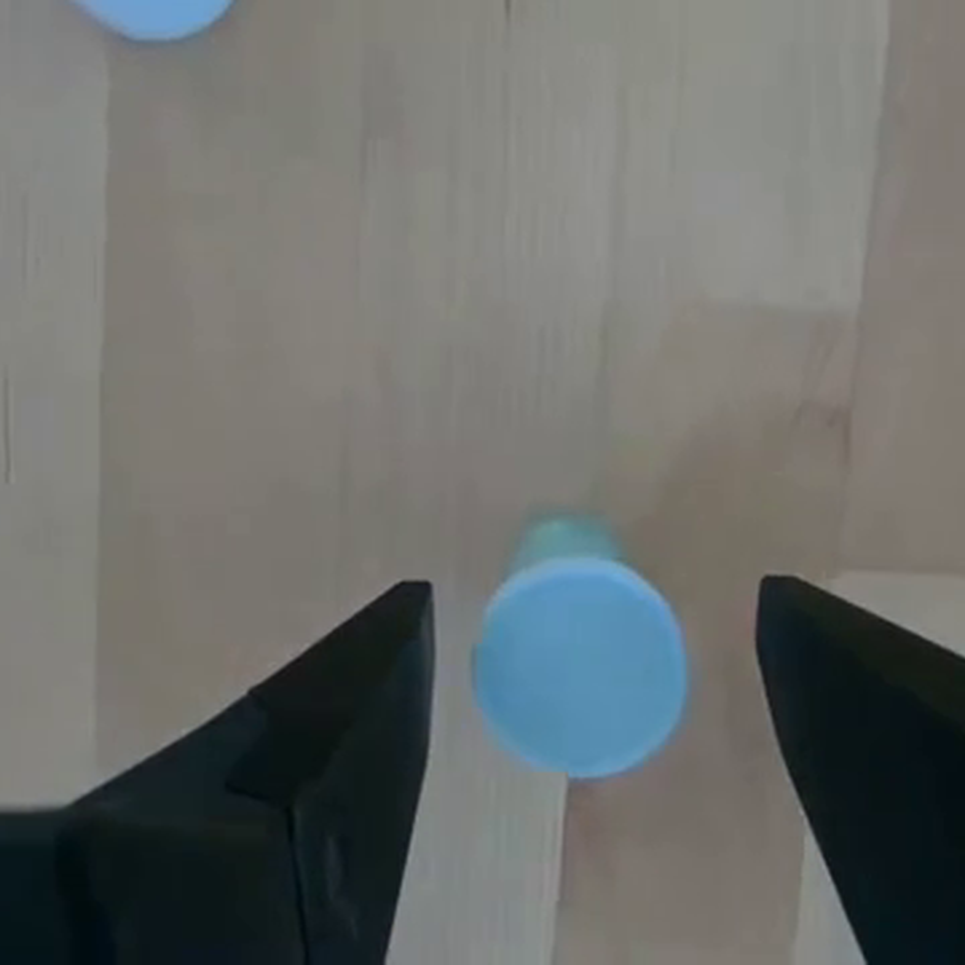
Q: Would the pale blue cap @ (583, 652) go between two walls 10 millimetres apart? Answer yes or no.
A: No.
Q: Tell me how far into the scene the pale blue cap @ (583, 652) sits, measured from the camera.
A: It's 100 millimetres away.
